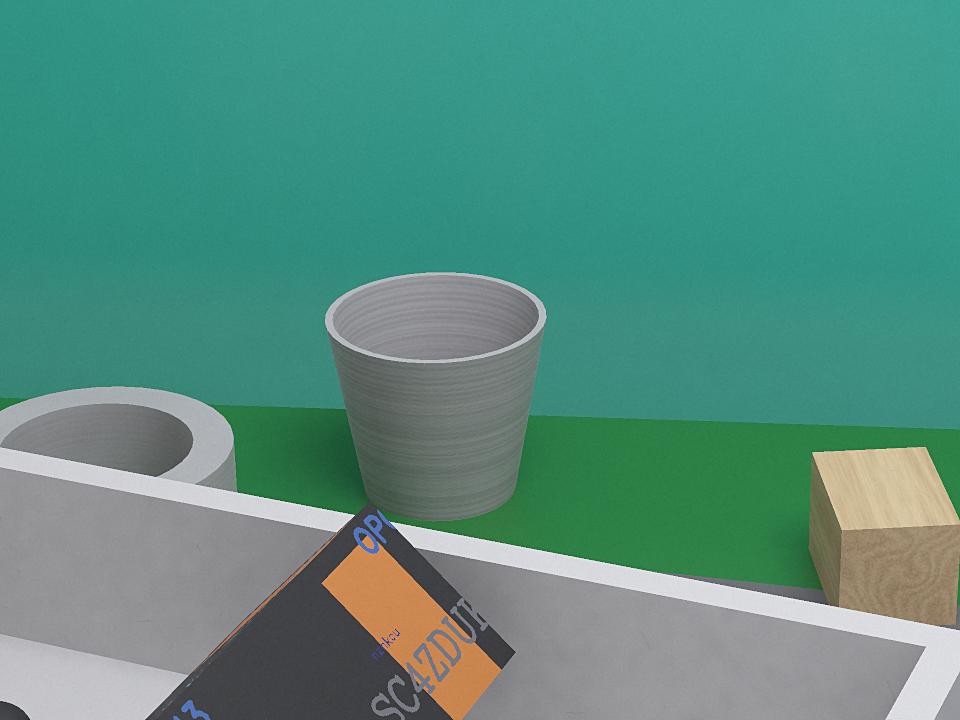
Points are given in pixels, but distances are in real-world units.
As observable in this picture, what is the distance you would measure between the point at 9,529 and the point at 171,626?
0.07 meters

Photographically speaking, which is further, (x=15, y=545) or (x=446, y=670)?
(x=15, y=545)

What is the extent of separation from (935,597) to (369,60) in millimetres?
384

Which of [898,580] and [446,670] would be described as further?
[898,580]

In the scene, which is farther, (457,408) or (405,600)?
(457,408)

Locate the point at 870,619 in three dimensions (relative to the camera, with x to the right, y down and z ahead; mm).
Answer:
(128, 85, 943)

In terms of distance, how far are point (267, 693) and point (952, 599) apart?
0.32 meters

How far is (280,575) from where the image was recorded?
1021 mm

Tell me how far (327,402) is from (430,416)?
0.803 feet

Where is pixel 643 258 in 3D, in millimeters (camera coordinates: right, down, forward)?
(75, -47, 1327)

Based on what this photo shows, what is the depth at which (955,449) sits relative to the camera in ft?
4.00

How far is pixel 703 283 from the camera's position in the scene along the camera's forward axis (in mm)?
1329

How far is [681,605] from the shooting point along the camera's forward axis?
37.72 inches

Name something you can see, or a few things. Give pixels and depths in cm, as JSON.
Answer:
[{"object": "block", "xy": [885, 534], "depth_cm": 106.7}]

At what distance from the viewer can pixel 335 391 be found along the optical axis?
1374 millimetres

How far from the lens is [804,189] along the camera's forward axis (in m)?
1.30

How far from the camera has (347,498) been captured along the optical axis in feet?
3.90

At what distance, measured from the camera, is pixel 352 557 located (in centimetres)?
93.6
